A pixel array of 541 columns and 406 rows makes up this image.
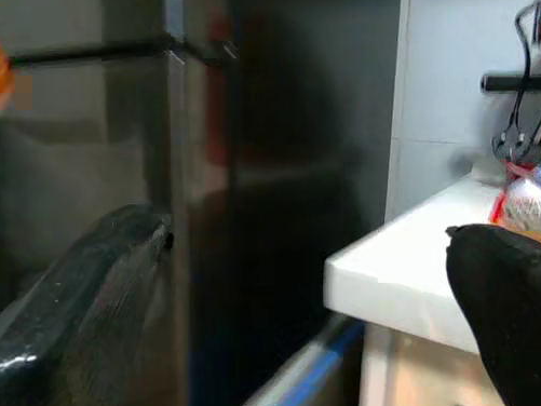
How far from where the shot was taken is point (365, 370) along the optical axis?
0.278 meters

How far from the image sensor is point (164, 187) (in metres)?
0.331

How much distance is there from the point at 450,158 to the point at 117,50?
0.623 m

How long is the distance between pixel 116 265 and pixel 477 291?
0.230 ft

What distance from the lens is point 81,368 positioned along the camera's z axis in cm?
6.2

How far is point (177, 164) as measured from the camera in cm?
33.8

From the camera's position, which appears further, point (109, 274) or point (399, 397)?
point (399, 397)

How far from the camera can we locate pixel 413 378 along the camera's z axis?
0.260m

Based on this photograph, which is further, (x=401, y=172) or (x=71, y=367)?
(x=401, y=172)

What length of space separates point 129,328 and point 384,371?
23.0cm

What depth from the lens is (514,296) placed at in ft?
0.248

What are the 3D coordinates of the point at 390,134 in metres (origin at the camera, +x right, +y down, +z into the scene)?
(0.223, -0.128, 0.801)

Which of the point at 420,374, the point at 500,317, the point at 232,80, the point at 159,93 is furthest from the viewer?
the point at 232,80

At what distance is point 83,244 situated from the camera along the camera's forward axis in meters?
0.073

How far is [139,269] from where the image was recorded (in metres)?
0.081

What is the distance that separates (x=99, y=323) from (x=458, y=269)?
0.074 meters

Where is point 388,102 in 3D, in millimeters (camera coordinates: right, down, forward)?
(213, -184, 780)
